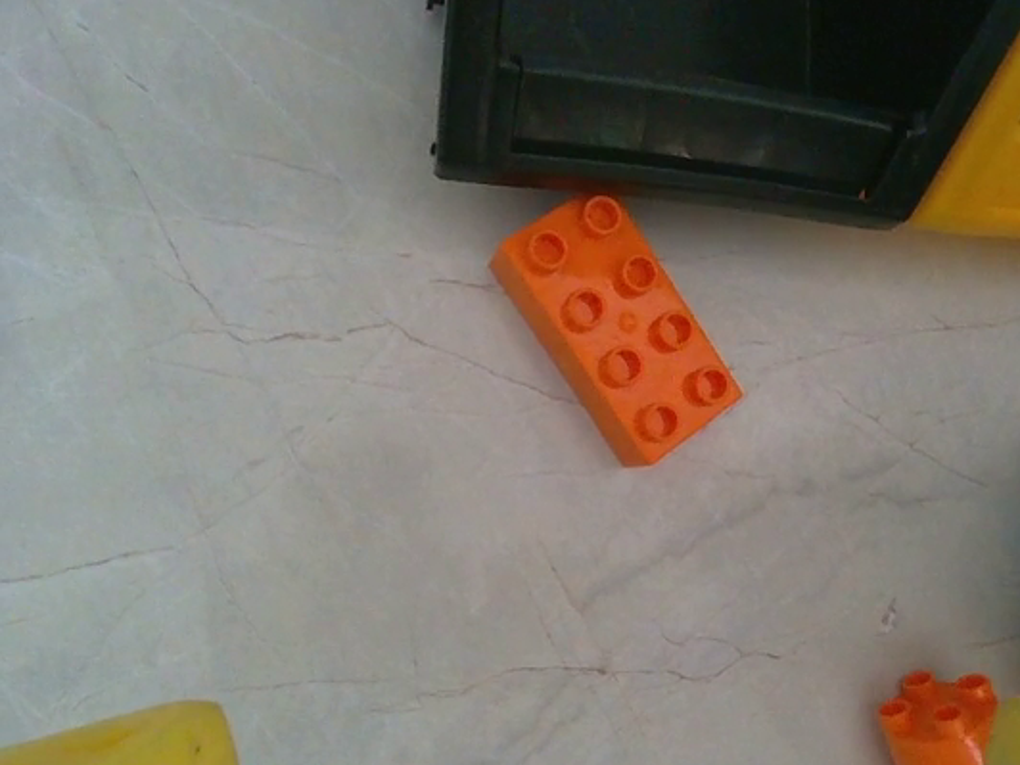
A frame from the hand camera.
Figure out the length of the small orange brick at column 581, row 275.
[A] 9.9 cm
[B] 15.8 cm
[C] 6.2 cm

C

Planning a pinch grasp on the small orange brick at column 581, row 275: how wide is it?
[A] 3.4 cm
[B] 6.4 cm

A

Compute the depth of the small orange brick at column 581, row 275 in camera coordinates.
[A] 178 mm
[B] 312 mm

A

